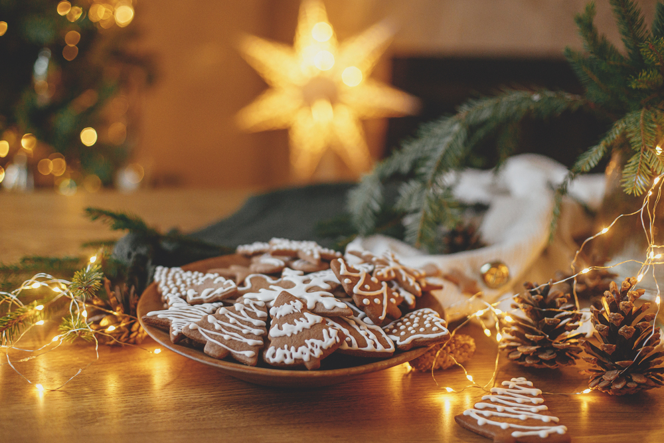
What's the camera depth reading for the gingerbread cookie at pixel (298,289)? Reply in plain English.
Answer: Around 47.3 cm.
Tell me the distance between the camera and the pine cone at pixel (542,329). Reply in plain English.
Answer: I'd estimate 48.7 cm.
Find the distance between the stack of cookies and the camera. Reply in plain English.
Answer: That's 44.5 cm.
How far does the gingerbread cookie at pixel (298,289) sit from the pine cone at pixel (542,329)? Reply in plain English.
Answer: Around 21.5 cm.
